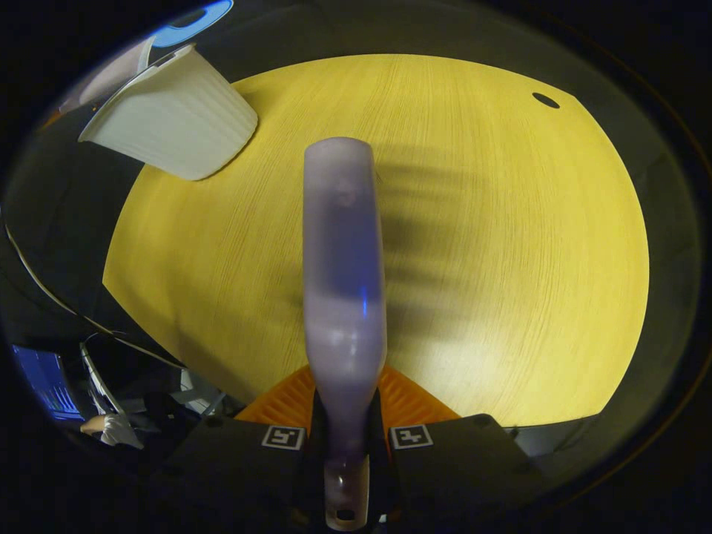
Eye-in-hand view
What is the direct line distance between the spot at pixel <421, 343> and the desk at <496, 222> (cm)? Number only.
14.7
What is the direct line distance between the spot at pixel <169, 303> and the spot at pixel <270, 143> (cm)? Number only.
29.0
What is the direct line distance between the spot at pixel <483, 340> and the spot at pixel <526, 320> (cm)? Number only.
5.1
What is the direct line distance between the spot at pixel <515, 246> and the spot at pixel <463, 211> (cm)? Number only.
6.4
